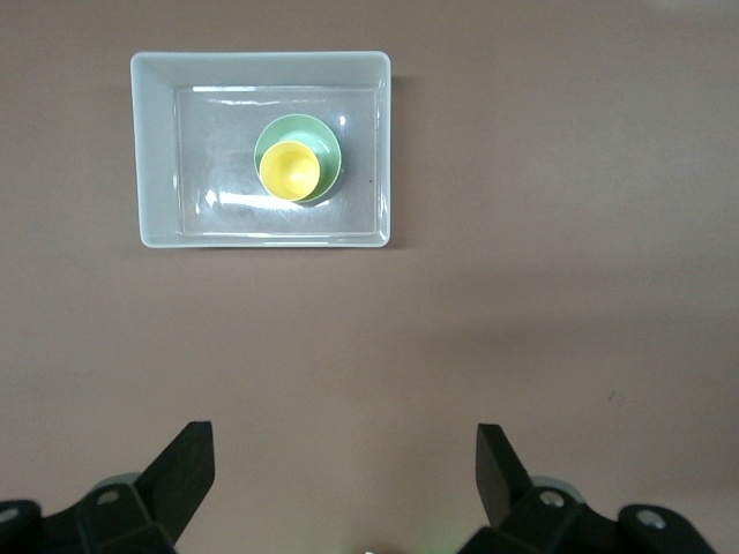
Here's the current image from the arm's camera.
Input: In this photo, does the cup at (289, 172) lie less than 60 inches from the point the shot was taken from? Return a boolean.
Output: true
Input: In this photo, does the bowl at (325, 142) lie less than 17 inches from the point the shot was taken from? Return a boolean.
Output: false
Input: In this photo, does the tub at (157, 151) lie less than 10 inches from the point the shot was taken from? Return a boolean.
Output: false
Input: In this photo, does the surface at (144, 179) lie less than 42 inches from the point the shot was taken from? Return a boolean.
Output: true
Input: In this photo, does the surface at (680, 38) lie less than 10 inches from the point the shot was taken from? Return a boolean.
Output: false
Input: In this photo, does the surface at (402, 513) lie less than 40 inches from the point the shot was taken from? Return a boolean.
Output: true
